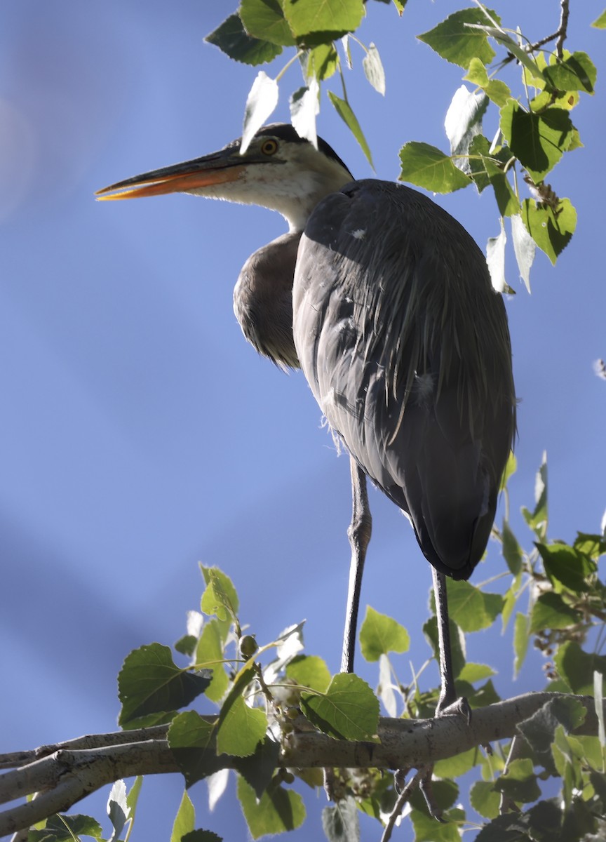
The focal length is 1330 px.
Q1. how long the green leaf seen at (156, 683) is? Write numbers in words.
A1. Nine centimetres

